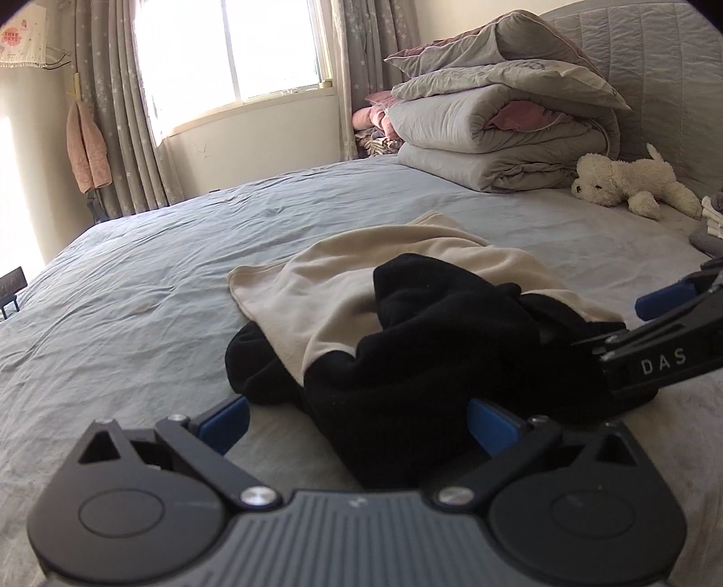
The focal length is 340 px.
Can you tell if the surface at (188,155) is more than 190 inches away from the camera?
nope
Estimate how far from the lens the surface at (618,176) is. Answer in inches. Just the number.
18.4
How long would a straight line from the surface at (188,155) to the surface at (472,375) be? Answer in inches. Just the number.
101.9
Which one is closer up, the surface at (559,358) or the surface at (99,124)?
surface at (559,358)
